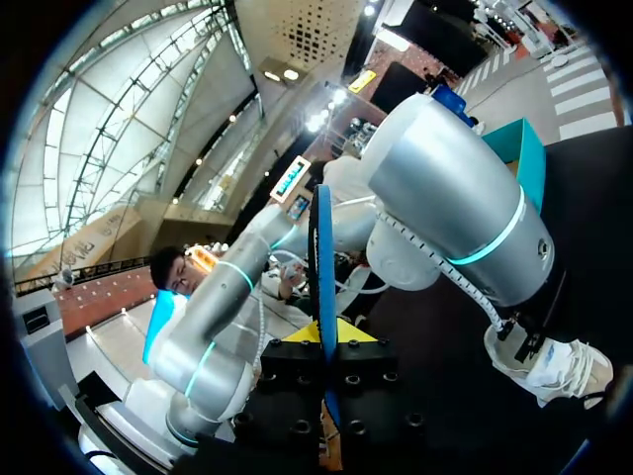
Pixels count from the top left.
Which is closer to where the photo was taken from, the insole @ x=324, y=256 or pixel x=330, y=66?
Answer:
insole @ x=324, y=256
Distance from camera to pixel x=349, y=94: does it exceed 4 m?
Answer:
yes
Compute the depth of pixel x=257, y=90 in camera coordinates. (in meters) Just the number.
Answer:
4.796
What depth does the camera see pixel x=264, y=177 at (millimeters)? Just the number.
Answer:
7118
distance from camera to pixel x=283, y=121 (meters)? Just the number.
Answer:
5.912
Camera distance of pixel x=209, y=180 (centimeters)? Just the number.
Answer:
544.8
